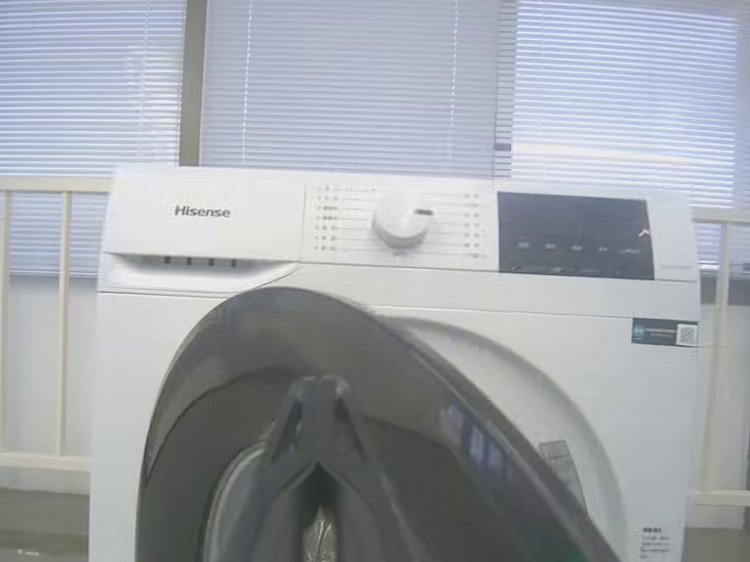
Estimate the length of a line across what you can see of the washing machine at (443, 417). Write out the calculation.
Physical size ~ 56.8 cm
Edges: (94, 409), (696, 424)
Size in the image = sqrt((696 - 94)**2 + (424 - 409)**2) = 602 px
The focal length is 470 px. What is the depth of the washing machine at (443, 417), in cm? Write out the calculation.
Distance from the camera = focal length * physical size / size in the image = 470 * 56.8 / 602 = 44.3 cm
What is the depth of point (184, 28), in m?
1.28
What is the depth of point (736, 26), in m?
1.20
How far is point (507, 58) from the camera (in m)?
1.25
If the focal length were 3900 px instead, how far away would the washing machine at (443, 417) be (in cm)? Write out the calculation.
Distance from the camera = focal length * physical size / size in the image = 3900 * 56.8 / 602 = 368.0 cm
